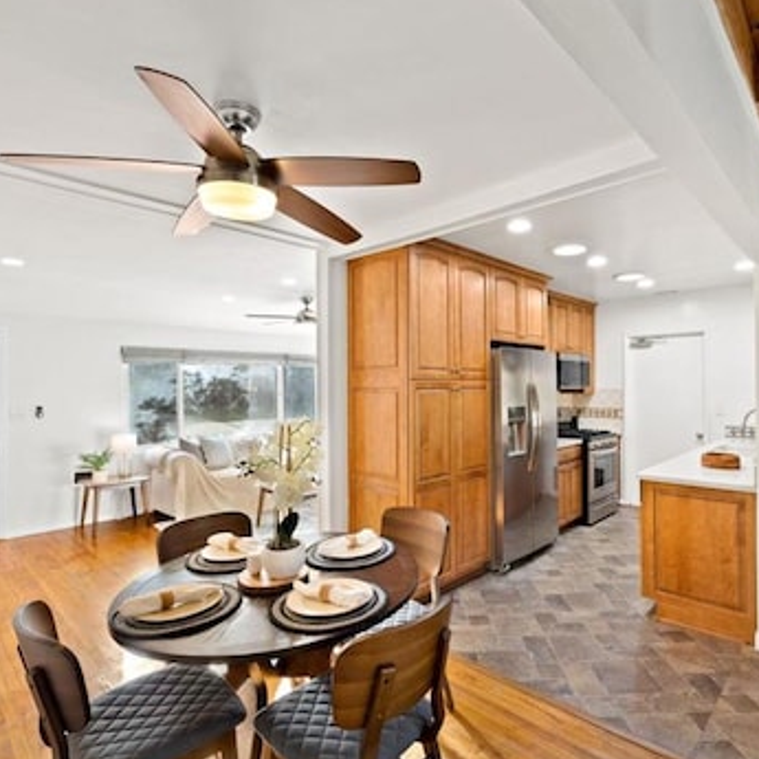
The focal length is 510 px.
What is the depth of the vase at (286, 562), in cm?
179.5
